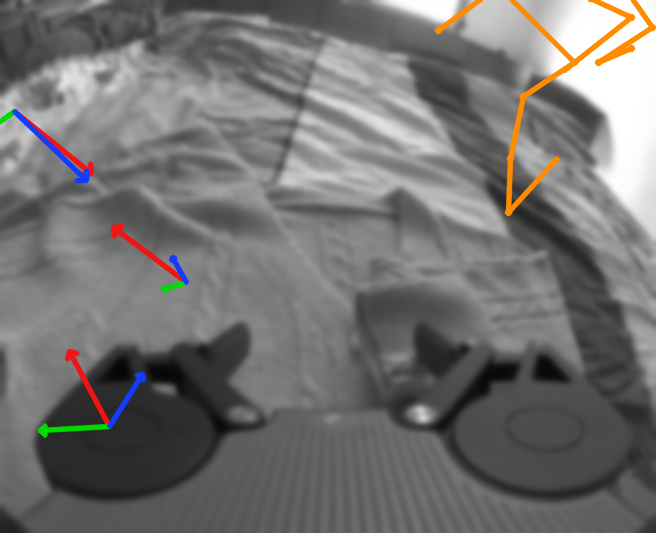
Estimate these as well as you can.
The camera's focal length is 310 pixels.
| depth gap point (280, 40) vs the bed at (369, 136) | 33.5cm |
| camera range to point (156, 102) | 42.7cm |
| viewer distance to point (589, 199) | 53.6cm |
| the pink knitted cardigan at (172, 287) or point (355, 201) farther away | point (355, 201) |
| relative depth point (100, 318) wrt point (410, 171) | -23.2cm |
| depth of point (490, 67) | 188.4cm |
